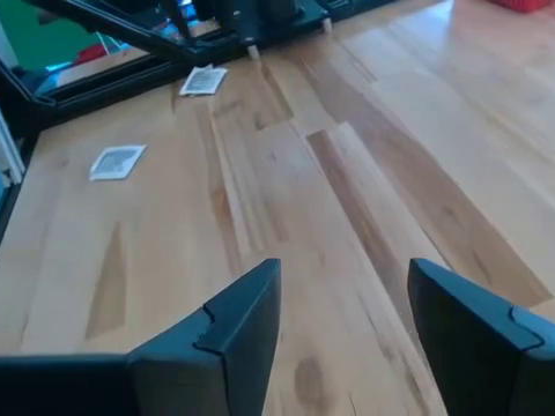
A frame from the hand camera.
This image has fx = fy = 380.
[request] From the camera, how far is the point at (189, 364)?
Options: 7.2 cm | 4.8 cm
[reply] 4.8 cm
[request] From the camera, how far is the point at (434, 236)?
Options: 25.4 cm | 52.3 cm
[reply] 25.4 cm
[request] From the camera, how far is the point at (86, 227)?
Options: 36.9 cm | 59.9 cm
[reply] 36.9 cm
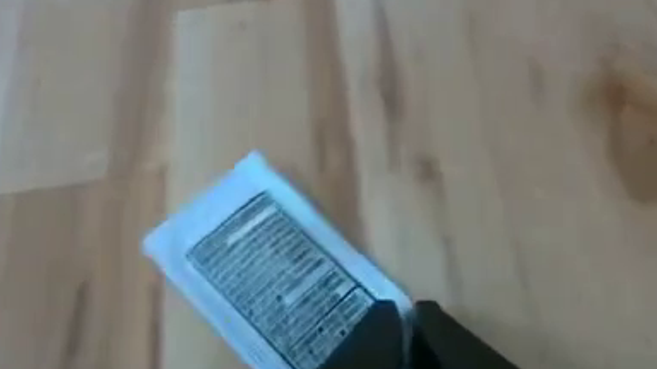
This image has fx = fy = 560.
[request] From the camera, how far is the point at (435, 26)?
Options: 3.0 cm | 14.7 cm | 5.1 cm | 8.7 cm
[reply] 14.7 cm
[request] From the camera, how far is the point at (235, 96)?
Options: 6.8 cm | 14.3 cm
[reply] 14.3 cm
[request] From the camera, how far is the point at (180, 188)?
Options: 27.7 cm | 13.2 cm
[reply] 13.2 cm
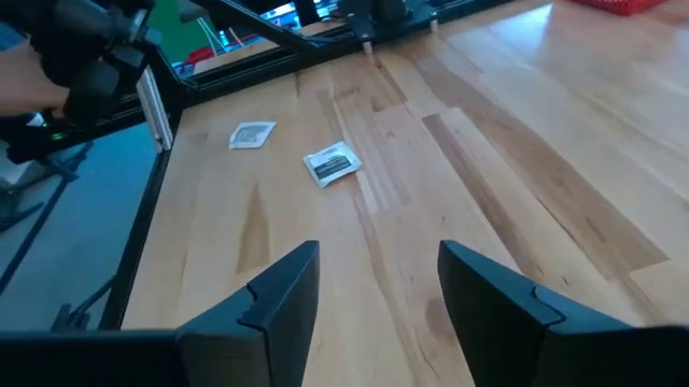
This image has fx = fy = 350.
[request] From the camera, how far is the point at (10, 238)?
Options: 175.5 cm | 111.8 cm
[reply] 175.5 cm
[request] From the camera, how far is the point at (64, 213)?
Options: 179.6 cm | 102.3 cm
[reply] 179.6 cm
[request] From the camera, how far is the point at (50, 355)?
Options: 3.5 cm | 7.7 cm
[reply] 3.5 cm
